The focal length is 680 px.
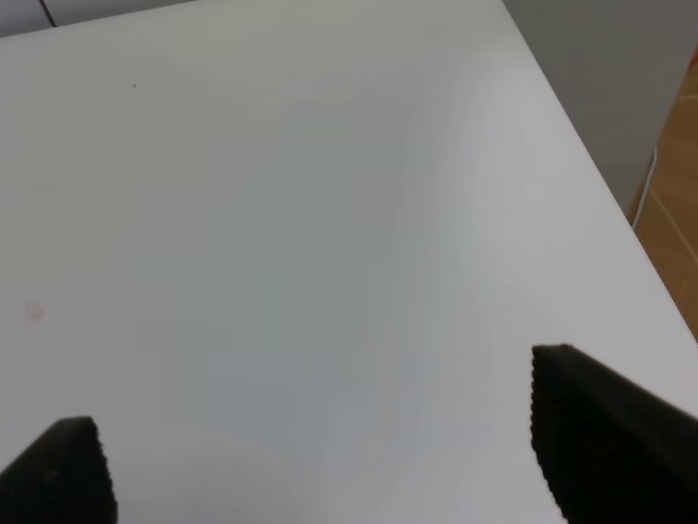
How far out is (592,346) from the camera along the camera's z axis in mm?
355

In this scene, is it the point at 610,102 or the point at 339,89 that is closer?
the point at 339,89

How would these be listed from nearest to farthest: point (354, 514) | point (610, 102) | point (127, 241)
point (354, 514) → point (127, 241) → point (610, 102)

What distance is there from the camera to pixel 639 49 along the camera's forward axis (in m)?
0.729

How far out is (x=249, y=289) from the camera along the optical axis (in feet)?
1.308

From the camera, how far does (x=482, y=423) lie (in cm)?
33.3

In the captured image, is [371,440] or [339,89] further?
[339,89]

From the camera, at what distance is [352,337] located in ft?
1.218

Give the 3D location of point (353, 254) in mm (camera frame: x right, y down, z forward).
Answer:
(3, -5, 408)

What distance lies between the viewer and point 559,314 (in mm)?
369

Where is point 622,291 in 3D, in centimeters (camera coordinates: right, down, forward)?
(14.9, 1.6, 37.4)

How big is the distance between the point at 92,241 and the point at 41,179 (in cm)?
7.7

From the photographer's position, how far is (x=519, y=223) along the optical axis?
411 millimetres

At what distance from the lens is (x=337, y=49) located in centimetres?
53.8

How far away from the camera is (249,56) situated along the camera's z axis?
54.3 cm

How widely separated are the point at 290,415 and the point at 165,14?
0.399 meters

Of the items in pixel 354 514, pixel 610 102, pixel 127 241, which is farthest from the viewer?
pixel 610 102

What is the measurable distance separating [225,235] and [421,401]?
0.540 ft

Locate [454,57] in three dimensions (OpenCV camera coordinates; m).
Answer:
(0.080, -0.155, 0.519)

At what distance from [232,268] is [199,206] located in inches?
2.36

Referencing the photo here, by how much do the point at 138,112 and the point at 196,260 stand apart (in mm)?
158

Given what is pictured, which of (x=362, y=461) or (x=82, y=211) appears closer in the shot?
(x=362, y=461)

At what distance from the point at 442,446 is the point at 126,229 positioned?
24.3 centimetres
